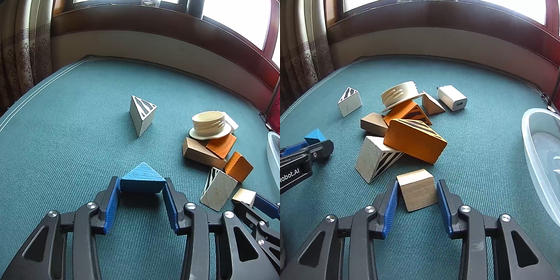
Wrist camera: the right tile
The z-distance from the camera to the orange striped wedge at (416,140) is 13.2 cm.
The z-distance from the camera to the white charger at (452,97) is 19.0 cm.
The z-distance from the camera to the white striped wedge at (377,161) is 12.4 cm.
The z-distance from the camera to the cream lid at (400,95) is 15.7 cm.
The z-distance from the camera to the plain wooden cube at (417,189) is 11.2 cm.
